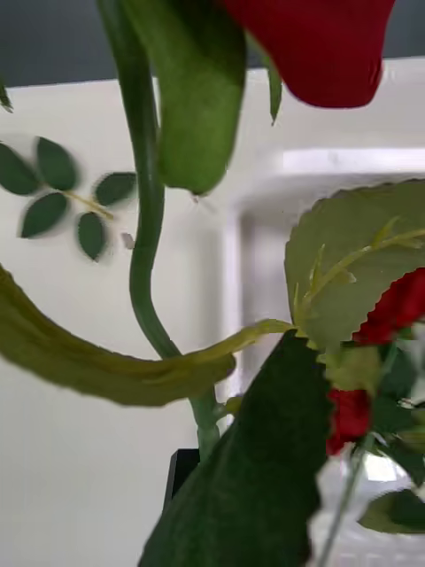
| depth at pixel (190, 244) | 32 centimeters |
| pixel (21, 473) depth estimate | 36 centimeters |
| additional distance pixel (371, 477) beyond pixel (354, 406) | 7 centimeters |
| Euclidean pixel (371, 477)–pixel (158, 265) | 29 centimeters |
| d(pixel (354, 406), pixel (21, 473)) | 33 centimeters |
